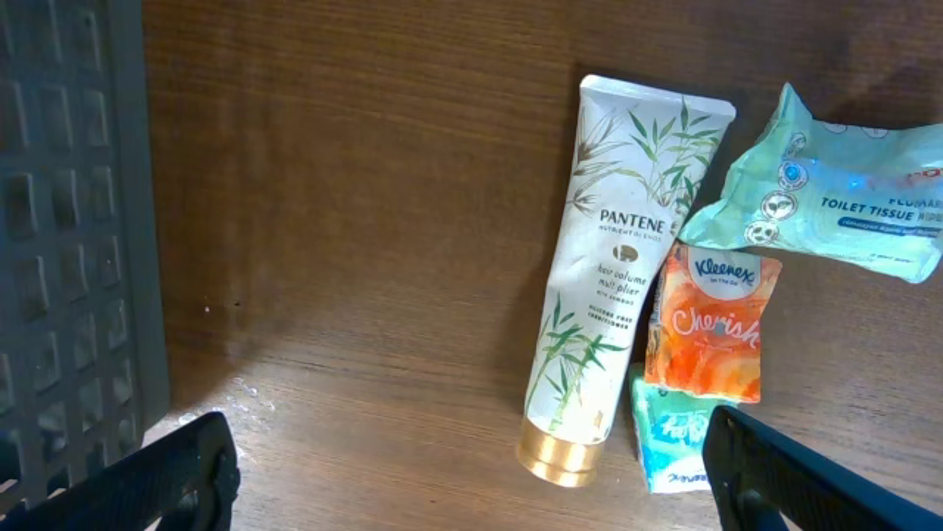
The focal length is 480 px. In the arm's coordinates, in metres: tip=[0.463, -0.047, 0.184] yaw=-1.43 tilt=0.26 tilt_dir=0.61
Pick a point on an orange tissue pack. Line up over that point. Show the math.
Orange tissue pack: at (715, 285)
Spot straight below the gripper: (510, 253)
Error right in the image ≈ 0.104 m
Error up in the image ≈ -0.007 m
Image right, in the arm's axes = (cos(yaw), sin(yaw)) = (cos(-1.43), sin(-1.43)) = (0.140, -0.990)
Image up, in the arm's axes = (-sin(yaw), cos(yaw)) = (0.990, 0.140)
Move = error right × image right + error up × image up = 0.104 × (0.140, -0.990) + (-0.007) × (0.990, 0.140) = (0.008, -0.104) m
Target = tip + move = (0.463, -0.047) + (0.008, -0.104) = (0.471, -0.151) m
Length of the move = √(0.008² + (-0.104)²) = 0.104 m
Lined up before the move (within 0.02 m)? 0.104 ≥ 0.02, so no
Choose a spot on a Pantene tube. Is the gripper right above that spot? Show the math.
Pantene tube: at (650, 130)
Spot straight below the gripper: (510, 253)
Error right in the image ≈ 0.068 m
Error up in the image ≈ 0.068 m
Image right, in the arm's axes = (cos(yaw), sin(yaw)) = (cos(-1.43), sin(-1.43)) = (0.140, -0.990)
Image up, in the arm's axes = (-sin(yaw), cos(yaw)) = (0.990, 0.140)
Move = error right × image right + error up × image up = 0.068 × (0.140, -0.990) + 0.068 × (0.990, 0.140) = (0.077, -0.058) m
Target = tip + move = (0.463, -0.047) + (0.077, -0.058) = (0.540, -0.105) m
Length of the move = √(0.077² + (-0.058)²) = 0.096 m
Lined up (within 0.02 m)? 0.096 ≥ 0.02, so no
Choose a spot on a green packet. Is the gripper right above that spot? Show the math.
Green packet: at (833, 191)
Spot straight below the gripper: (510, 253)
Error right in the image ≈ 0.144 m
Error up in the image ≈ 0.041 m
Image right, in the arm's axes = (cos(yaw), sin(yaw)) = (cos(-1.43), sin(-1.43)) = (0.140, -0.990)
Image up, in the arm's axes = (-sin(yaw), cos(yaw)) = (0.990, 0.140)
Move = error right × image right + error up × image up = 0.144 × (0.140, -0.990) + 0.041 × (0.990, 0.140) = (0.061, -0.137) m
Target = tip + move = (0.463, -0.047) + (0.061, -0.137) = (0.524, -0.184) m
Length of the move = √(0.061² + (-0.137)²) = 0.150 m
Lined up (within 0.02 m)? 0.150 ≥ 0.02, so no
